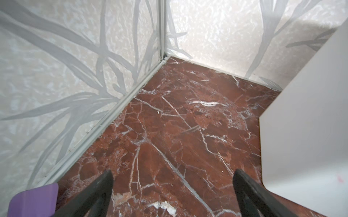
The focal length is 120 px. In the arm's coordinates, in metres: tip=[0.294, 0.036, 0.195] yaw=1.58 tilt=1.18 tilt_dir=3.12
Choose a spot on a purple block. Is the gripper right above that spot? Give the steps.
Purple block: at (33, 201)
Going straight down, the gripper lands at: (165, 204)
Gap right in the picture: about -0.227 m
Gap up in the picture: about 0.004 m
Picture right, in the arm's axes = (cos(yaw), sin(yaw)) = (cos(1.58), sin(1.58)) = (-0.009, 1.000)
Picture up, in the arm's axes = (-sin(yaw), cos(yaw)) = (-1.000, -0.009)
Move = gap right * picture right + gap up * picture up = -0.227 * (-0.009, 1.000) + 0.004 * (-1.000, -0.009) = (-0.002, -0.227) m
Target = tip + move = (0.294, 0.036) + (-0.002, -0.227) = (0.292, -0.191) m
Length of the move = sqrt((-0.002)^2 + (-0.227)^2) = 0.227 m
Lined up (within 0.02 m)? 0.227 >= 0.02, so no
